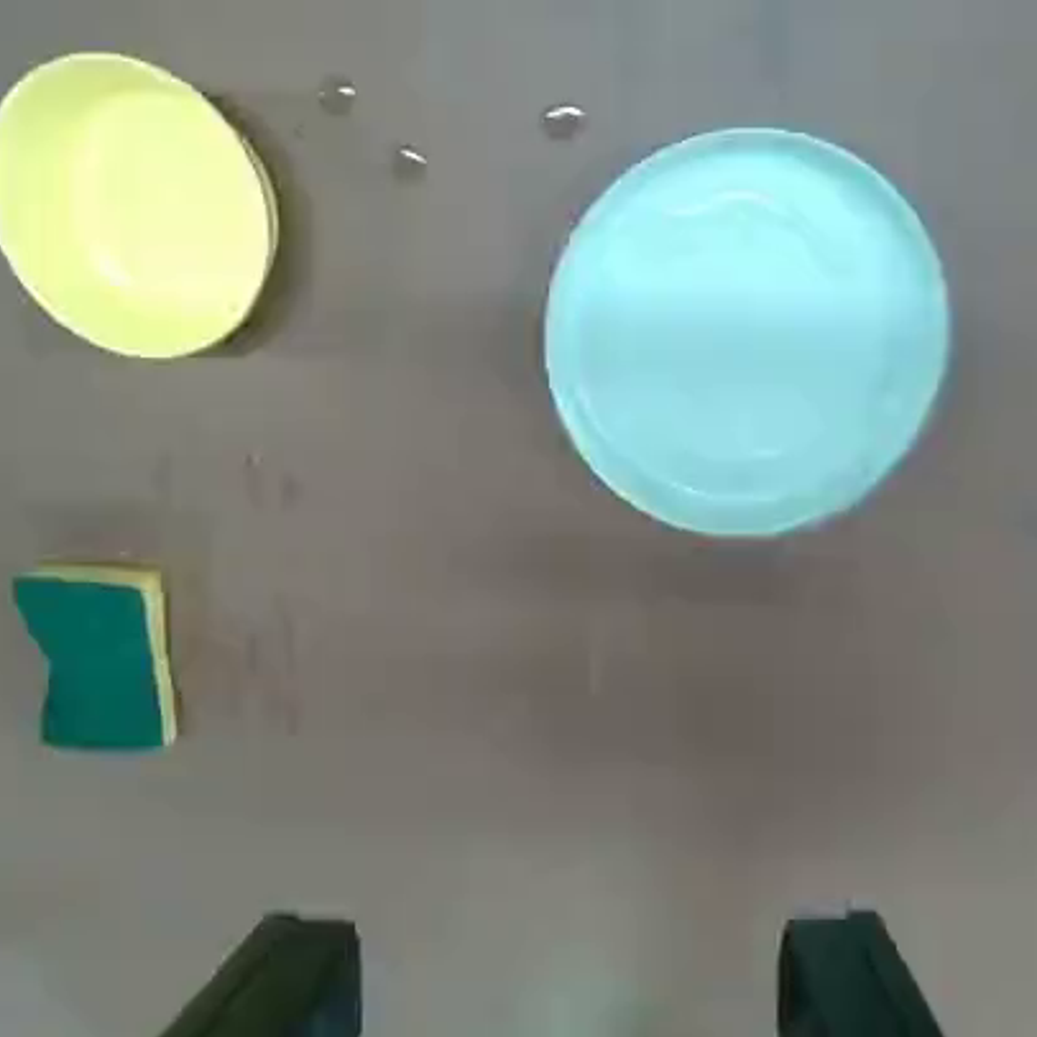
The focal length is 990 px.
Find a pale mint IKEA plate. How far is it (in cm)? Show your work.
Pixel: (747, 307)
Edges: (747, 131), (747, 535)
Apparent size = 535 - 131 = 404 px
Actual size ≈ 18.3 cm
Distance from the camera = focal length * actual size / apparent size = 990 * 18.3 / 404 = 44.8 cm
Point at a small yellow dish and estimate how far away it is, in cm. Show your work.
Pixel: (128, 203)
Edges: (35, 298), (219, 113)
Apparent size = sqrt((219 - 35)^2 + (298 - 113)^2) = 261 px
Actual size ≈ 11.4 cm
Distance from the camera = focal length * actual size / apparent size = 990 * 11.4 / 261 = 43.2 cm
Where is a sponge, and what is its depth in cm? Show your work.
Pixel: (95, 619)
Edges: (49, 662), (166, 649)
Apparent size = sqrt((166 - 49)^2 + (662 - 649)^2) = 118 px
Actual size ≈ 6.3 cm
Distance from the camera = focal length * actual size / apparent size = 990 * 6.3 / 118 = 52.9 cm
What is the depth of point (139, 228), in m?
0.45
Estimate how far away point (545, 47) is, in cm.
42.2
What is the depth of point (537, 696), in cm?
55.8
